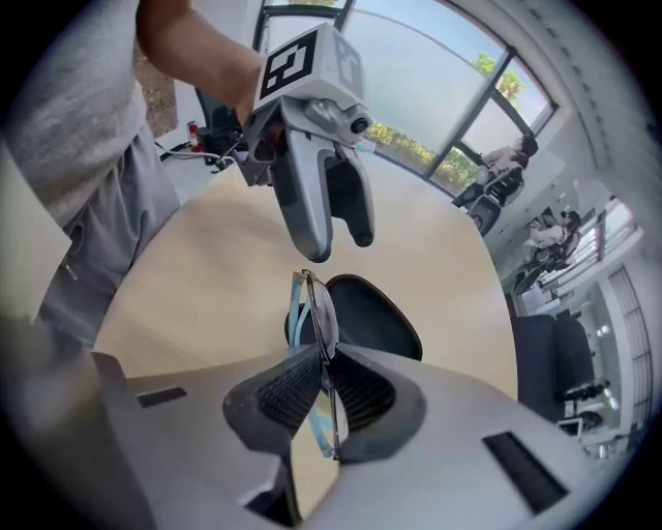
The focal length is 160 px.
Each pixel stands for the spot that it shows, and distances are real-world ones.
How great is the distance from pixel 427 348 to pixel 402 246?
0.629 ft

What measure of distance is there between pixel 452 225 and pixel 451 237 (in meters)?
0.08

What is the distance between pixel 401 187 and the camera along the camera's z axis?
0.45 metres

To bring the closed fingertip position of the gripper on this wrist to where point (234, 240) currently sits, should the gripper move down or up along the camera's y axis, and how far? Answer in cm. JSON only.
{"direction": "up", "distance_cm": 9.3}

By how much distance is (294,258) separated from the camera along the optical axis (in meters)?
0.23

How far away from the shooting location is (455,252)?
1.119 ft

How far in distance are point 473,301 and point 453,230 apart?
9.35 inches

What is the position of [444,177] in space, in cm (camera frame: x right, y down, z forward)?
(155.5, -121.8, 170.8)

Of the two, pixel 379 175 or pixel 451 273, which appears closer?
pixel 451 273

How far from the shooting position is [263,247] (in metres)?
0.23

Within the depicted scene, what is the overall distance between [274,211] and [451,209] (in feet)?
1.98

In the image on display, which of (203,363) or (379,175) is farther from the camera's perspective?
(379,175)

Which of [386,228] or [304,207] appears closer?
[304,207]

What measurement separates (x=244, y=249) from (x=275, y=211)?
99 mm

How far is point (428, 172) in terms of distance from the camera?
172.7 centimetres

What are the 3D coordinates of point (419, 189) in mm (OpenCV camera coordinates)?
(314, -271, 483)

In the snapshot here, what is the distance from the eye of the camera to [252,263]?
0.21 m

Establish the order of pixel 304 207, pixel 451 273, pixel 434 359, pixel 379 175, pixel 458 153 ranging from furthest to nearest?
pixel 458 153 → pixel 379 175 → pixel 451 273 → pixel 434 359 → pixel 304 207

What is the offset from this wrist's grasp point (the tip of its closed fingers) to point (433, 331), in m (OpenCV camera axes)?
(0.169, 0.051, 0.104)

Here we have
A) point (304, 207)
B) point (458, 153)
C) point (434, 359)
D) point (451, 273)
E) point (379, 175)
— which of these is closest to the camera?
point (304, 207)

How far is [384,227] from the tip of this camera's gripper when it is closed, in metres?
0.28

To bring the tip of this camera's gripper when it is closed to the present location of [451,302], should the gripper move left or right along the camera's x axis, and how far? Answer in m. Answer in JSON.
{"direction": "right", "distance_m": 0.235}

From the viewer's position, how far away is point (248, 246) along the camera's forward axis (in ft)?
0.73

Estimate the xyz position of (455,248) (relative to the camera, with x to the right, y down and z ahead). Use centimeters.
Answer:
(32.9, -4.5, 34.9)

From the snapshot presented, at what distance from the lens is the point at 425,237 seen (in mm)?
337

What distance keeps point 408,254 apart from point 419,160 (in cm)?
219.1

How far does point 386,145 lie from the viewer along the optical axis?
166.2cm
